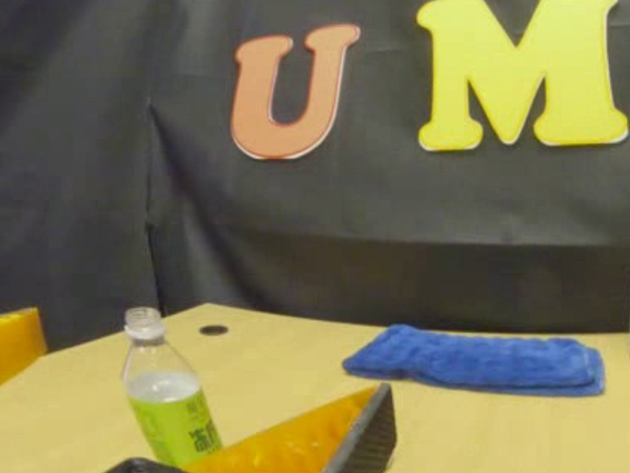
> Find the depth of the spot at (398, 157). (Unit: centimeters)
Roughly 82.4 centimeters.
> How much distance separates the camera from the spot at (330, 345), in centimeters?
Roughly 80.4 centimeters.
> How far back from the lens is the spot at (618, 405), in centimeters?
Roughly 45.9 centimeters.
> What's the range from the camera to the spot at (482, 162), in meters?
Roughly 0.737 meters.
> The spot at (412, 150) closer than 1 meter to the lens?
Yes.
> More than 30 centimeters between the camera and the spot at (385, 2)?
Yes.
